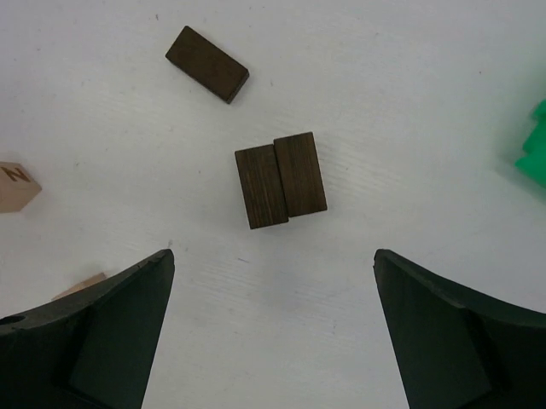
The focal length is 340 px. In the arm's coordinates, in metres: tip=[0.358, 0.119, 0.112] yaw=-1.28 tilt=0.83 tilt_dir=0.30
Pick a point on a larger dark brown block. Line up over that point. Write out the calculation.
Larger dark brown block: pixel (257, 162)
Going straight down, the gripper lands at: (281, 224)
Gap right in the image ≈ -0.017 m
Gap up in the image ≈ 0.048 m
Image right, in the arm's axes = (cos(yaw), sin(yaw)) = (cos(-1.28), sin(-1.28)) = (0.287, -0.958)
Image up, in the arm's axes = (-sin(yaw), cos(yaw)) = (0.958, 0.287)
Move = gap right · image right + gap up · image up = -0.017 · (0.287, -0.958) + 0.048 · (0.958, 0.287) = (0.041, 0.030) m
New position = tip + move = (0.358, 0.119) + (0.041, 0.030) = (0.399, 0.149) m
Distance to move = √(0.041² + 0.030²) = 0.051 m
Lined up before the move (within 0.02 m)? 0.051 ≥ 0.02, so no
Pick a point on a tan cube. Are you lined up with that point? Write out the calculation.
Tan cube: pixel (20, 187)
Going straight down, the gripper lands at: (281, 224)
Gap right in the image ≈ -0.202 m
Gap up in the image ≈ 0.031 m
Image right, in the arm's axes = (cos(yaw), sin(yaw)) = (cos(-1.28), sin(-1.28)) = (0.287, -0.958)
Image up, in the arm's axes = (-sin(yaw), cos(yaw)) = (0.958, 0.287)
Move = gap right · image right + gap up · image up = -0.202 · (0.287, -0.958) + 0.031 · (0.958, 0.287) = (-0.028, 0.202) m
New position = tip + move = (0.358, 0.119) + (-0.028, 0.202) = (0.330, 0.321) m
Distance to move = √((-0.028)² + 0.202²) = 0.204 m
Lined up (within 0.02 m)? 0.204 ≥ 0.02, so no
